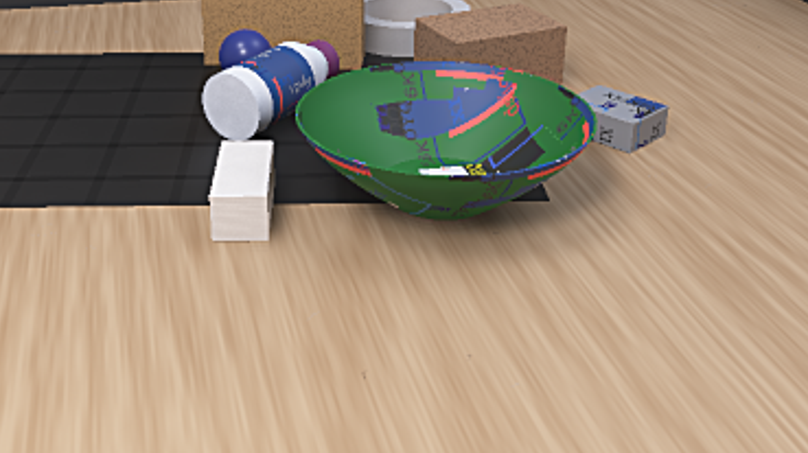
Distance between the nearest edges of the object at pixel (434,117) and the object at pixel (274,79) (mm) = 52
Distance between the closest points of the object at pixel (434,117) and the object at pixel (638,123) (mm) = 56
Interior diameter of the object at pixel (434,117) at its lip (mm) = 165
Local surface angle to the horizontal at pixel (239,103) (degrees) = 90
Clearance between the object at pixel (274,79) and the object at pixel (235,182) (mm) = 53
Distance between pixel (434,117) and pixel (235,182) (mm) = 153
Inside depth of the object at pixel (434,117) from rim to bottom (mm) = 46
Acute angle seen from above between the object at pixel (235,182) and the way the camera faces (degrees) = 4
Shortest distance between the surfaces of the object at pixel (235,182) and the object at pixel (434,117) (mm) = 25
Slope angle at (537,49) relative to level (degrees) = 90
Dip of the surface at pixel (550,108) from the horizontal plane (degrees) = 51
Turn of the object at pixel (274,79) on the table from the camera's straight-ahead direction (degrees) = 29
